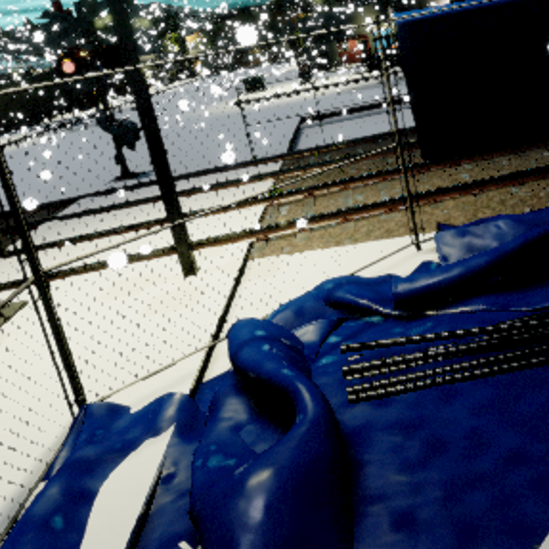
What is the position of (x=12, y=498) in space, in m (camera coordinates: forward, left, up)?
(5.28, 1.84, -1.56)

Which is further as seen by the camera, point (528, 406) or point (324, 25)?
point (324, 25)

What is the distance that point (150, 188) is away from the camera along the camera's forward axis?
16.5m

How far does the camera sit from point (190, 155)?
66.9 feet

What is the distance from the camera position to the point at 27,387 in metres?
7.28

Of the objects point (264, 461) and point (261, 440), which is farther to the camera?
point (261, 440)

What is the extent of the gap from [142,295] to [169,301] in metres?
0.64

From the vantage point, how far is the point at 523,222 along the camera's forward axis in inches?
286

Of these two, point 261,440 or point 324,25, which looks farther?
point 324,25

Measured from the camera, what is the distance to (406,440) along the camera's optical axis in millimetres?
4822

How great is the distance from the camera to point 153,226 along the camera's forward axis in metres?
12.5

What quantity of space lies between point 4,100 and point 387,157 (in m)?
44.5

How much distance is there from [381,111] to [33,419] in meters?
20.1

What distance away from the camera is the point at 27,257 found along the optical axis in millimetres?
5797

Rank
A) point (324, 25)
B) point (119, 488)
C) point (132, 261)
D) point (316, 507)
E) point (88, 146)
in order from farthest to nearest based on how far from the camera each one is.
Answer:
point (324, 25) → point (88, 146) → point (132, 261) → point (119, 488) → point (316, 507)

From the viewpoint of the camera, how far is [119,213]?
14486mm

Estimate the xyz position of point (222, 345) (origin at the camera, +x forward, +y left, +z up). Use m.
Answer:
(7.29, 0.51, -0.72)

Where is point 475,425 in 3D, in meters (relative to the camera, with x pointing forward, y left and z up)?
(4.73, -1.55, -1.13)

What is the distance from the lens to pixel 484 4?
272 inches

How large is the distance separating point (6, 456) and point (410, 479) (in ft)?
11.7

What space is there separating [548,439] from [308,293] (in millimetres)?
3539

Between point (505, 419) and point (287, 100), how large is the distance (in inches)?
1263

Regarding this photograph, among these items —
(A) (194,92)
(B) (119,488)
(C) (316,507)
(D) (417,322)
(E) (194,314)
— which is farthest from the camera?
(A) (194,92)
